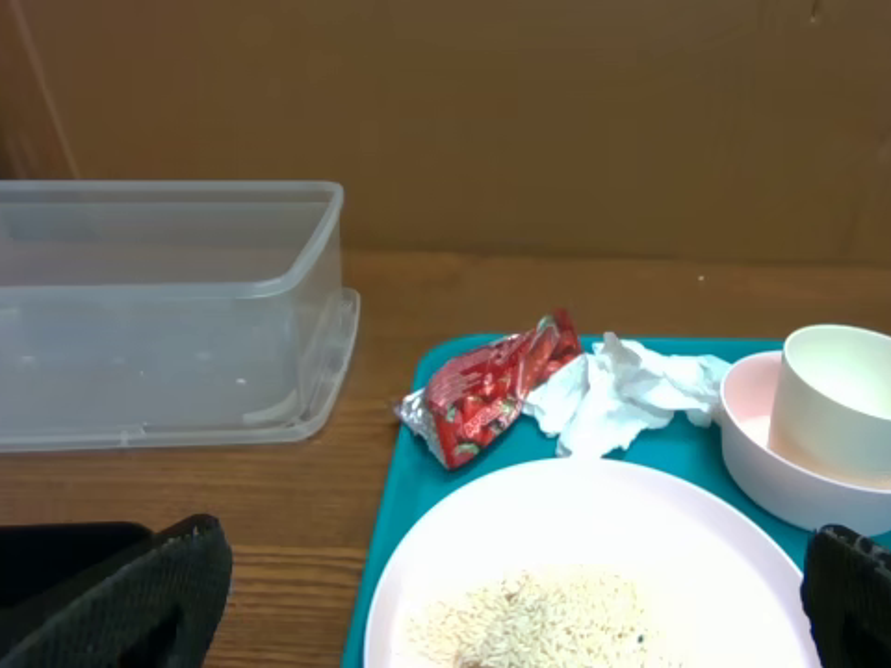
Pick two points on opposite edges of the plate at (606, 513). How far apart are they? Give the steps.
Actual size ≈ 17.8 cm
Opposite edges: (388, 563), (791, 563)
Size in the image = 791 - 388 = 403 px
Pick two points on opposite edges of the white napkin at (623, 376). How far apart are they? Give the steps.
Actual size ≈ 6.7 cm
Opposite edges: (610, 332), (639, 432)
Size in the image = √((639 - 610)² + (432 - 332)²) = 104 px
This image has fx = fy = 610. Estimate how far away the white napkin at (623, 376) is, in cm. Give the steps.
Distance = focal length · actual size / size in the image = 610 · 6.7 / 104 = 39.3 cm
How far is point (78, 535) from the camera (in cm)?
24.3
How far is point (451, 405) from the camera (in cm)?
35.1
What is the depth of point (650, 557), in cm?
28.5
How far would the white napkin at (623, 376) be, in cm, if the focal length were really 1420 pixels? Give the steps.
Distance = focal length · actual size / size in the image = 1420 · 6.7 / 104 = 91.5 cm
